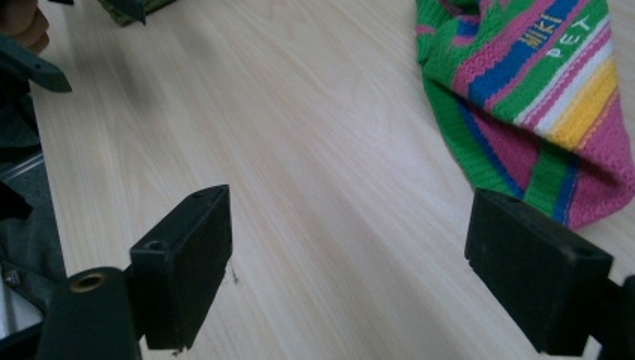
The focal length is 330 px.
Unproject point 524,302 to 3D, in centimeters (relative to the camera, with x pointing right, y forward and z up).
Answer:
(4.7, 7.4, -2.8)

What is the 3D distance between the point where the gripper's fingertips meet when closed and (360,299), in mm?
94

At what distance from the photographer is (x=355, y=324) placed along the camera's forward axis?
6.97 inches

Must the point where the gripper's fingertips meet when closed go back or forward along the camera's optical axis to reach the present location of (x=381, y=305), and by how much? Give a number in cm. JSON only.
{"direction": "forward", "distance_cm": 6.7}

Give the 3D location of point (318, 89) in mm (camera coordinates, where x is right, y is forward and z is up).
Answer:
(1, 261, 72)

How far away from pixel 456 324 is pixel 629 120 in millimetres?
173

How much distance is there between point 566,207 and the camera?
17.8cm

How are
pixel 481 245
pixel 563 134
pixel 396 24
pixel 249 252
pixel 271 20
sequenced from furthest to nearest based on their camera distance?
1. pixel 271 20
2. pixel 396 24
3. pixel 249 252
4. pixel 563 134
5. pixel 481 245

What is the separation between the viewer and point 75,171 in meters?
0.265

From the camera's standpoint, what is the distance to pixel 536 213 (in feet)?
0.260

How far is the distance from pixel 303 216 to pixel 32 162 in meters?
1.435

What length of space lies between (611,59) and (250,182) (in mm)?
237

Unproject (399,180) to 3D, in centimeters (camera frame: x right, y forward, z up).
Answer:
(5.3, 21.2, -0.1)

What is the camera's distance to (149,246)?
6.5cm

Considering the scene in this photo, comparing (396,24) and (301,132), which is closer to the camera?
(301,132)

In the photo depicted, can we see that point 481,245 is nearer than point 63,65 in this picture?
Yes

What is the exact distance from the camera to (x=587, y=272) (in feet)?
0.204

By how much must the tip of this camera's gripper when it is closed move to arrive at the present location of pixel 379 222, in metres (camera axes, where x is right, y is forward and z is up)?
(0.030, 0.089, -0.020)

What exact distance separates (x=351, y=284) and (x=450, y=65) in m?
0.146

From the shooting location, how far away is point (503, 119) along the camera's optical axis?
0.183m

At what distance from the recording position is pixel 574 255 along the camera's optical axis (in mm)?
62

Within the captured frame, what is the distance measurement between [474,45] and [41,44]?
0.353 m

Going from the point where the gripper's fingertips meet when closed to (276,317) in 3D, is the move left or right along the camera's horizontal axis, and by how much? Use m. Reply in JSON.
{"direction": "left", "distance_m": 0.032}

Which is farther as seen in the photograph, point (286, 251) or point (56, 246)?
point (56, 246)

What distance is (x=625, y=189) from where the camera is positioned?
161 millimetres

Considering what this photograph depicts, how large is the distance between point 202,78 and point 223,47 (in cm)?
4.1

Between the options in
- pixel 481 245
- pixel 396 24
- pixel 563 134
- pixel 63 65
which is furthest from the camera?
pixel 63 65
